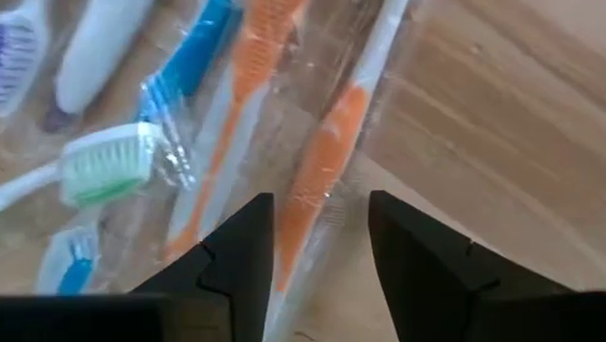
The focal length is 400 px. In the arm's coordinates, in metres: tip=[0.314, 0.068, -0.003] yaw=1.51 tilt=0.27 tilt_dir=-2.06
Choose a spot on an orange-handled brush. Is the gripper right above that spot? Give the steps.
Orange-handled brush: pixel (322, 167)
Where the gripper would land: (330, 198)
Offset right in the image ≈ -0.003 m
Offset up in the image ≈ 0.009 m
Image right, in the arm's axes = (cos(yaw), sin(yaw)) = (cos(1.51), sin(1.51)) = (0.061, 0.998)
Image up, in the arm's axes = (-sin(yaw), cos(yaw)) = (-0.998, 0.061)
Move = offset right · image right + offset up · image up = -0.003 · (0.061, 0.998) + 0.009 · (-0.998, 0.061) = (-0.009, -0.002) m
Goal = tip + move = (0.314, 0.068) + (-0.009, -0.002) = (0.305, 0.066) m
Distance to move = √((-0.009)² + (-0.002)²) = 0.009 m
Lined up (within 0.02 m)? 0.009 < 0.02, so yes
